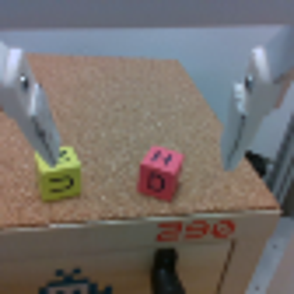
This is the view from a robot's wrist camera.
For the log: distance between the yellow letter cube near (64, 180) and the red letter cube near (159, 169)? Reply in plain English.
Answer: The estimated distance from the red letter cube near (159, 169) to the yellow letter cube near (64, 180) is 3.3 inches.
